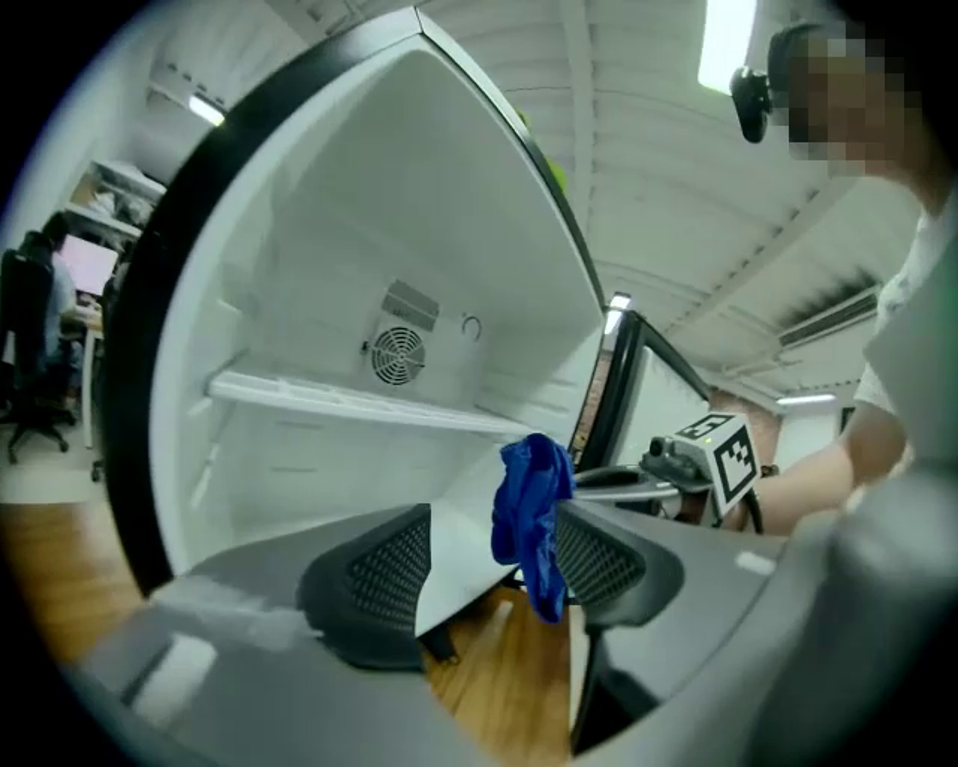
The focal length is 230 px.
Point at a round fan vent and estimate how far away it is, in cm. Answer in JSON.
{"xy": [397, 355], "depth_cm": 29.5}
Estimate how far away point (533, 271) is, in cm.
25.2
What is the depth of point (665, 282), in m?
2.075
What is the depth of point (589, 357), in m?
0.326
